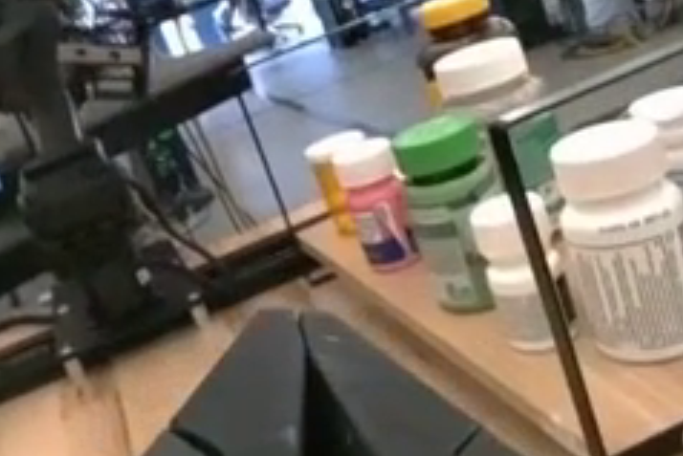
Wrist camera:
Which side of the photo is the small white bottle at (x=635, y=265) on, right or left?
Right
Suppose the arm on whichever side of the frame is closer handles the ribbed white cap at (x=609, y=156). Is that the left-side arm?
No
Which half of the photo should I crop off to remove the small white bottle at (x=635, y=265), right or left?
Right
